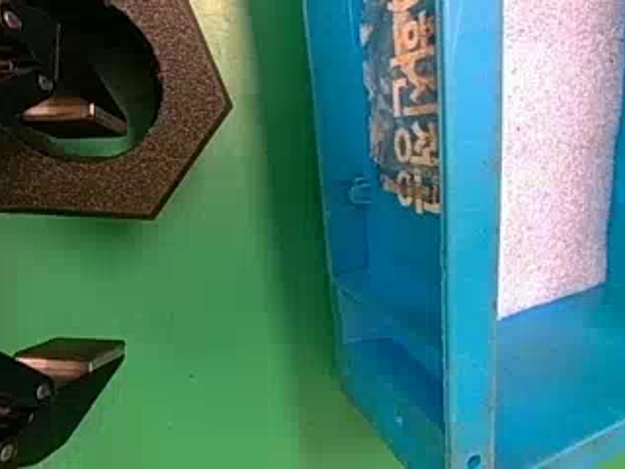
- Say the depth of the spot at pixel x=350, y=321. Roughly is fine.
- 22 cm
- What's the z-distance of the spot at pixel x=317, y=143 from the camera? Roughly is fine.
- 20 cm
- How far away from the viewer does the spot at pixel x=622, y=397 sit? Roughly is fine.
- 20 cm
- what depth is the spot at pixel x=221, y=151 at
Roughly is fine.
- 20 cm
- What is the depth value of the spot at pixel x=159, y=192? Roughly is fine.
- 14 cm
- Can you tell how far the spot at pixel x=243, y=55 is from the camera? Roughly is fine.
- 19 cm
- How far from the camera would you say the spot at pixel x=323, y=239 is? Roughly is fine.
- 23 cm
